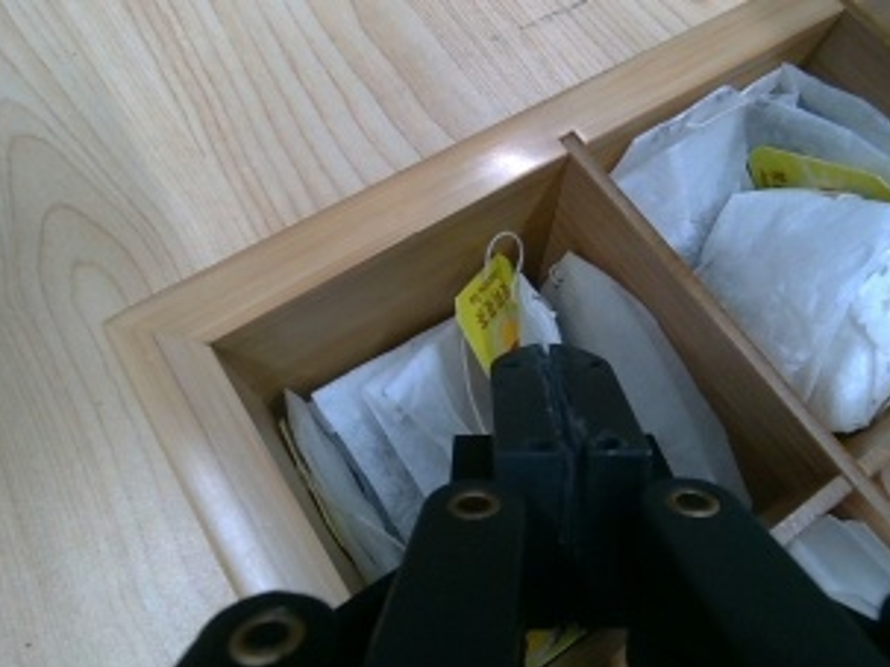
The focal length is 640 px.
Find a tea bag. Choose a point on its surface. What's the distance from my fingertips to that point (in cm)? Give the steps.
Where the fingertips would meet: pixel (543, 389), depth: about 11.2 cm
Tea bag: pixel (609, 321), depth: about 11.6 cm
Ahead = object depth - fingertip depth = 11.6 - 11.2 = 0.4 cm
Right of the fingertips: about 1.2 cm
Down from the fingertips: about -1.2 cm
Straight-line distance = sqrt(ahead^2 + right^2 + down^2) = sqrt(0.4^2 + 1.2^2 + (-1.2)^2) = 1.7 cm
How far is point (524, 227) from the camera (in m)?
0.120
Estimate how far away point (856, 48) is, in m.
0.128
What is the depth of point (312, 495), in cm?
10.5
